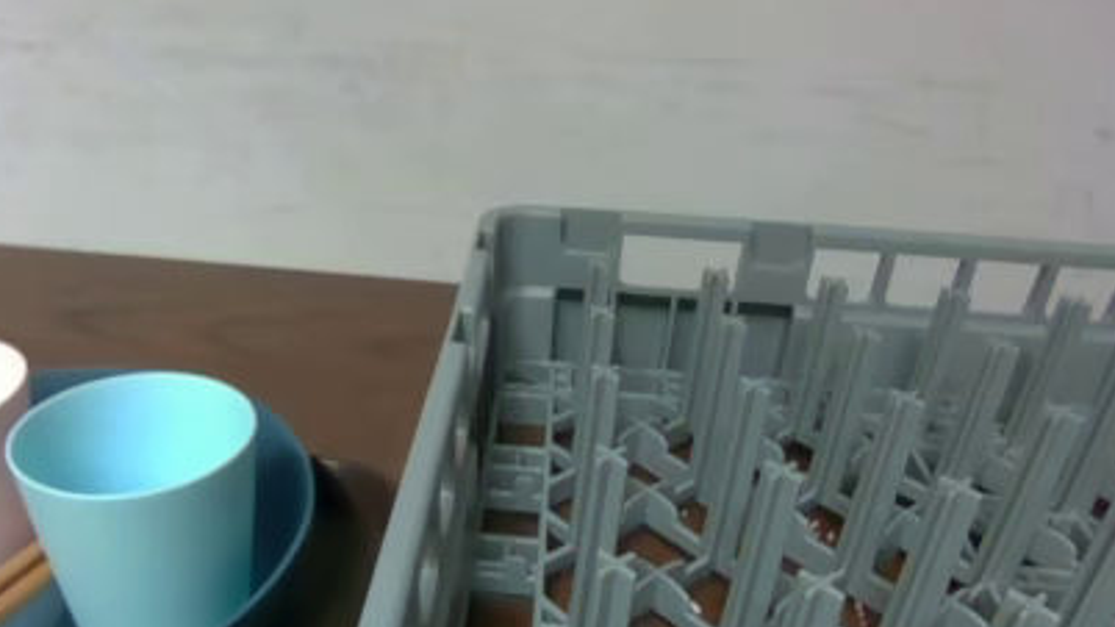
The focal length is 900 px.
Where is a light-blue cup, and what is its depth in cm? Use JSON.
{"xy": [134, 448], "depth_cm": 31.4}
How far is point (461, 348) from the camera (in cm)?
31.8
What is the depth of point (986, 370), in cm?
41.1
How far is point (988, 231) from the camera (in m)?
0.544
